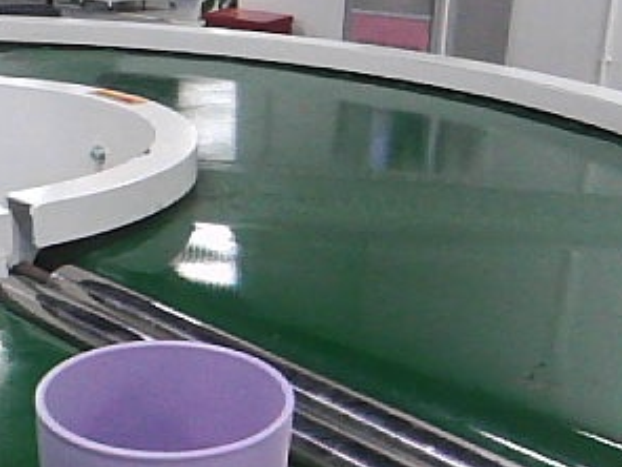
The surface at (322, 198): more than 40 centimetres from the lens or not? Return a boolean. True
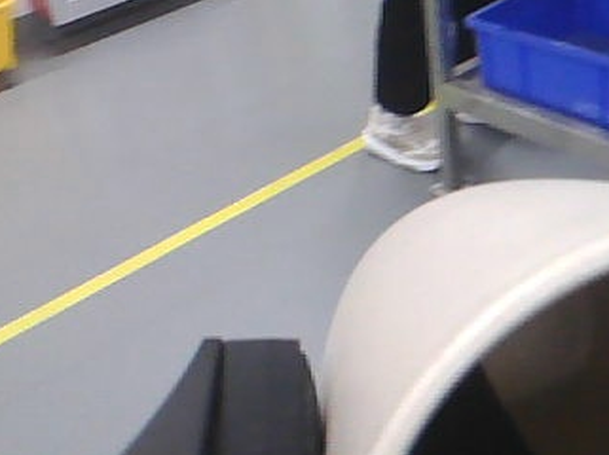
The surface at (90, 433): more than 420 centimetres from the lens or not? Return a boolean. False
